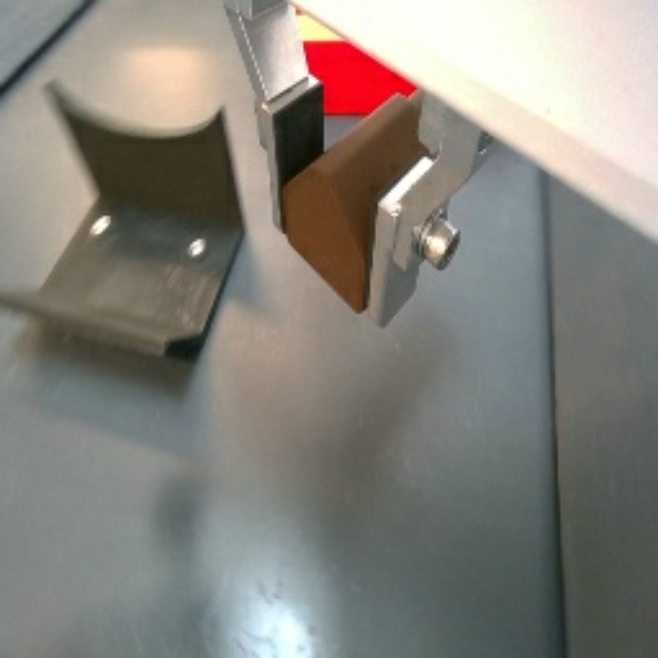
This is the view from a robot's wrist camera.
**Question:** What's the range from the camera to the surface at <106, 538>? Answer in cm. No need to be exact. Spell it out.
**Answer:** twenty centimetres

**Question:** Who's farther from the camera here, the surface at <499, 160> or the surface at <111, 523>?
**Answer:** the surface at <499, 160>

**Question:** Which is the closer of the two, the surface at <168, 114> or the surface at <345, 373>?
**Answer:** the surface at <345, 373>

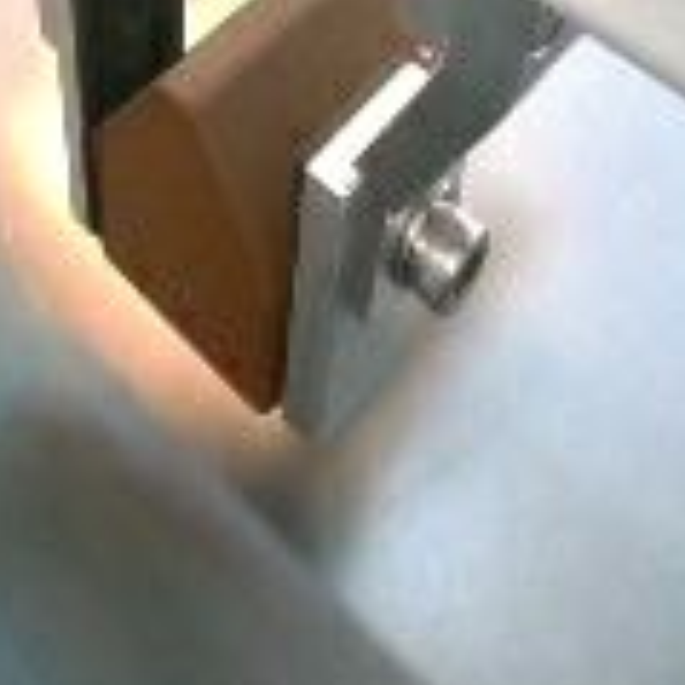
**Question:** What's the range from the camera to the surface at <43, 682>? Answer in cm. No need to be exact. Spell it out.
**Answer:** nine centimetres

**Question:** Who's farther from the camera here, the surface at <440, 25> or the surface at <676, 578>?
**Answer:** the surface at <676, 578>

**Question:** Which is the closer of the two, the surface at <613, 31> or the surface at <365, 566>?
**Answer:** the surface at <613, 31>

